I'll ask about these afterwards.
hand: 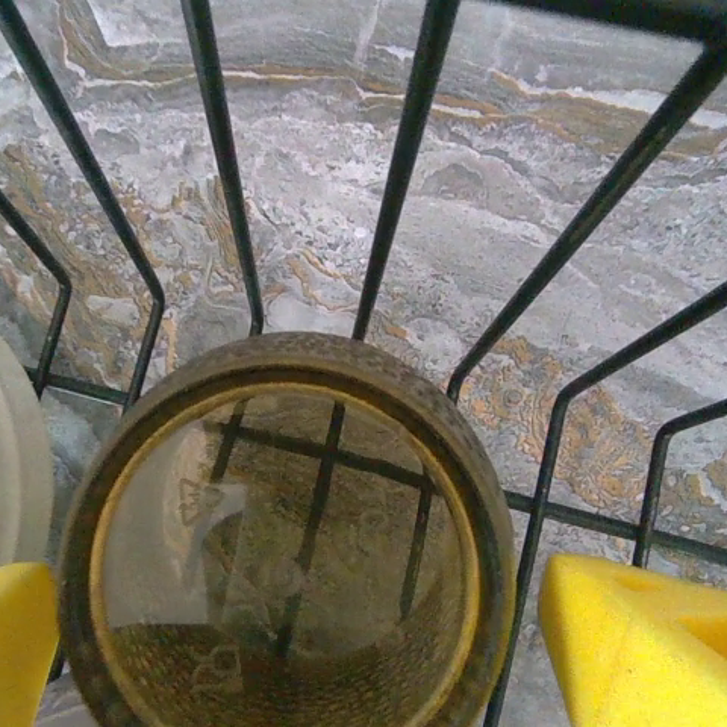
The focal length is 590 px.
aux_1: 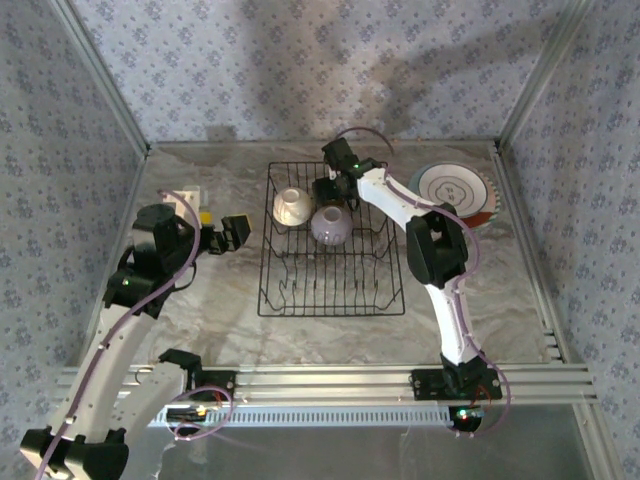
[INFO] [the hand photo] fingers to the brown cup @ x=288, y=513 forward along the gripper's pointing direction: 6.2 centimeters
